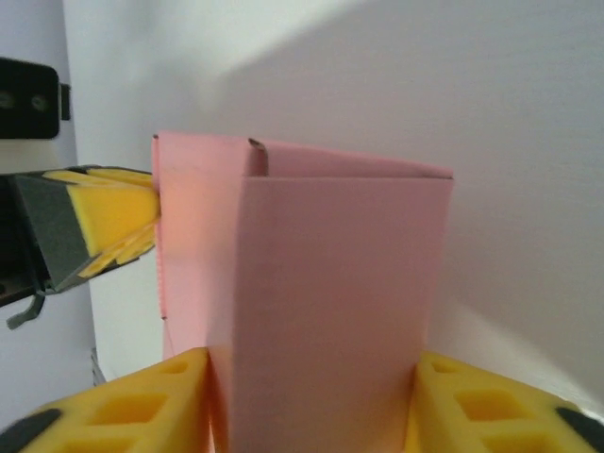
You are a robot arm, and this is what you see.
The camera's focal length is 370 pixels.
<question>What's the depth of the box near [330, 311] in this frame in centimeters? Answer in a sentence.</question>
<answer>From the viewpoint of this photo, the box near [330, 311] is 6.7 centimeters away.</answer>
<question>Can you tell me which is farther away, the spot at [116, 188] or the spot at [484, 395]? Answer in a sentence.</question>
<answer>Between the spot at [116, 188] and the spot at [484, 395], the object deeper in the scene is the spot at [116, 188].</answer>
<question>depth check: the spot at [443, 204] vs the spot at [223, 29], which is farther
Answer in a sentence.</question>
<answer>Depth comparison of the spot at [443, 204] and the spot at [223, 29]: the farther is the spot at [223, 29].</answer>
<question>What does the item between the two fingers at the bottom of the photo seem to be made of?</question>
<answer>It seems to be made of thin cardboard.</answer>
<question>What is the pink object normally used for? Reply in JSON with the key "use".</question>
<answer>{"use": "holding or packaging items"}</answer>
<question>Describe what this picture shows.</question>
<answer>A pink box sits between the yellow fingers of a gripper over a pale surface, with another yellow and black gripper-like device touching it at the left.</answer>
